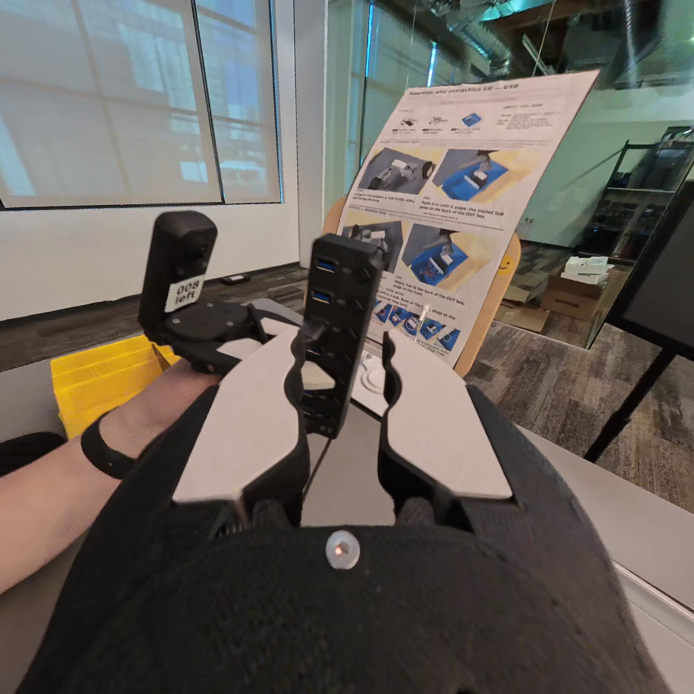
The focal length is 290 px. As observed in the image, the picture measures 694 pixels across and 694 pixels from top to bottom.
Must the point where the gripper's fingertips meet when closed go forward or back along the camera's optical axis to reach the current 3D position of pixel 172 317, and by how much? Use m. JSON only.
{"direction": "forward", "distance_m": 0.101}

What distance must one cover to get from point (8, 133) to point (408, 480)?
3.096 meters

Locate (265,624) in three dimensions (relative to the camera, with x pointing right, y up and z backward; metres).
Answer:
(-0.012, -0.040, -0.042)

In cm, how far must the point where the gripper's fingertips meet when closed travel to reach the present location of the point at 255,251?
351.6

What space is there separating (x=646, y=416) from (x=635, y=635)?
7.745ft

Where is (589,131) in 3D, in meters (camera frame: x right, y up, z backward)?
(4.107, 3.648, -4.927)

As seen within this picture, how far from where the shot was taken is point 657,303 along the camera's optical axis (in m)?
0.637

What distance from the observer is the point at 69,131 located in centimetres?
201.6

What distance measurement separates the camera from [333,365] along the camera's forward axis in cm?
22.4

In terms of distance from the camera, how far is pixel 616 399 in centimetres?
178.7

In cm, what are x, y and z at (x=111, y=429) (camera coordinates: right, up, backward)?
(-20.8, -7.3, -25.7)

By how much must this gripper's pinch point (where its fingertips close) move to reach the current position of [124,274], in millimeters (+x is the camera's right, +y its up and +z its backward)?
(-1908, 614, -2349)

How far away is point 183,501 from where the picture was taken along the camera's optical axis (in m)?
0.062

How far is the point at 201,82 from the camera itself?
2.455 meters

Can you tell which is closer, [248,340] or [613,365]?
[248,340]

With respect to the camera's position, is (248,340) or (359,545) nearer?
(359,545)

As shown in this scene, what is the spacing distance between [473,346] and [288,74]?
12.169ft

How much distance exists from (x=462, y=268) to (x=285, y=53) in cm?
365.9

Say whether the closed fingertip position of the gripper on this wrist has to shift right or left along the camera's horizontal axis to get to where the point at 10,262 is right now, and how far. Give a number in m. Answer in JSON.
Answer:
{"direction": "left", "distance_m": 2.294}

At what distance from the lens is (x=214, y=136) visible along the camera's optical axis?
2662 millimetres

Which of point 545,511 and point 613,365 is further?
point 613,365

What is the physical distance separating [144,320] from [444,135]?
0.480 metres

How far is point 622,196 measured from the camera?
15.935 feet

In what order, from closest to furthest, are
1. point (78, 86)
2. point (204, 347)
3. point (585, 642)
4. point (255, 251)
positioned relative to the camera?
1. point (585, 642)
2. point (204, 347)
3. point (78, 86)
4. point (255, 251)

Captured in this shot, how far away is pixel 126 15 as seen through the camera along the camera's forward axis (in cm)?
201.3

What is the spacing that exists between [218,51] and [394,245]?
3297 millimetres

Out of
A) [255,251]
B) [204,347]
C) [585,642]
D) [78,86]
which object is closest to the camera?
[585,642]
